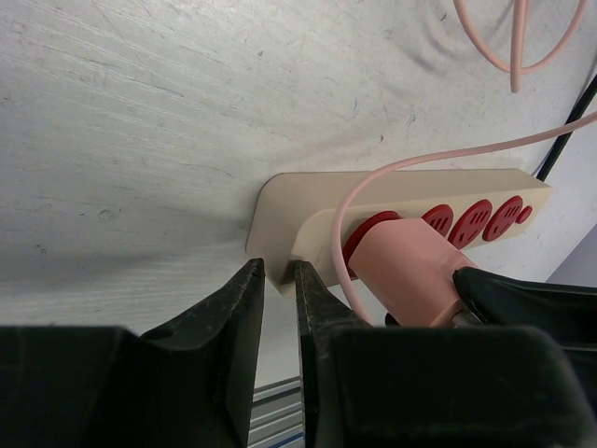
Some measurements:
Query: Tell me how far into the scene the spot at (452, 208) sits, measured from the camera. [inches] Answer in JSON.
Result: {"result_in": 7.8}
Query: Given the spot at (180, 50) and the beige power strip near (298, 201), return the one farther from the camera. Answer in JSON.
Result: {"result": "beige power strip near (298, 201)"}
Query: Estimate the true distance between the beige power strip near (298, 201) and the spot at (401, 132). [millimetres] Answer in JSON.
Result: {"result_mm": 76}
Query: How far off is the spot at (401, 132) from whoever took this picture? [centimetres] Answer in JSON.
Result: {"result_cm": 18.3}
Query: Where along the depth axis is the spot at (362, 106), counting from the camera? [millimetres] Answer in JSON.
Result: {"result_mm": 158}
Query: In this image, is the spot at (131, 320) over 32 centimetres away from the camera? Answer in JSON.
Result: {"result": false}
